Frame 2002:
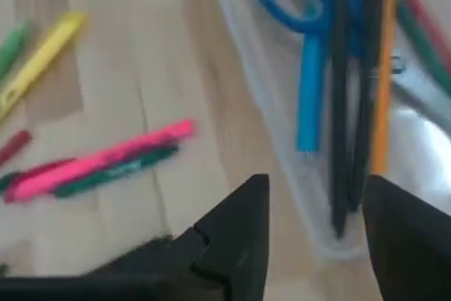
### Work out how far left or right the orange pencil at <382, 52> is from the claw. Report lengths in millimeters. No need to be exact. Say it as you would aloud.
Right: forty-nine millimetres

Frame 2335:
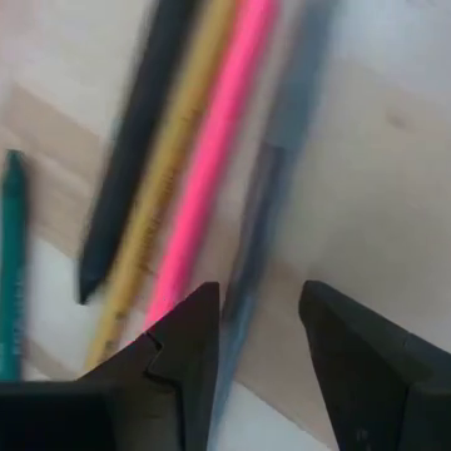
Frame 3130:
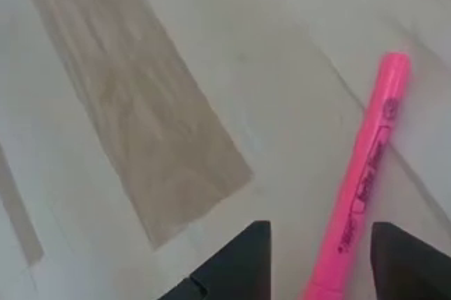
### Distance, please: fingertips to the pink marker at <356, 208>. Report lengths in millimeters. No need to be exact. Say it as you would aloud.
Thirty-three millimetres

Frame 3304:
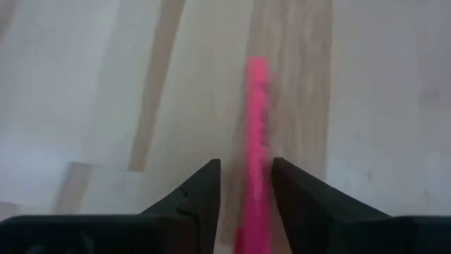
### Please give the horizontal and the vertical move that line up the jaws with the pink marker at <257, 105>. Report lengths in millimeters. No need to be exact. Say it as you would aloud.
Right: six millimetres, up: twenty-four millimetres

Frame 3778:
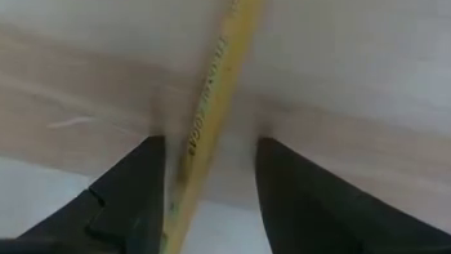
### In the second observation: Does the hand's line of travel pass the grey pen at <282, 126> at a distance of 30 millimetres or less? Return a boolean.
False

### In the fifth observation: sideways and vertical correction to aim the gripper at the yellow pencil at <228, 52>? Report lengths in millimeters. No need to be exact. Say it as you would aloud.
Right: two millimetres, up: twenty-nine millimetres

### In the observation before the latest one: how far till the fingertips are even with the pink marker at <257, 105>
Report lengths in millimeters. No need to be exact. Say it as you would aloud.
Twenty-three millimetres

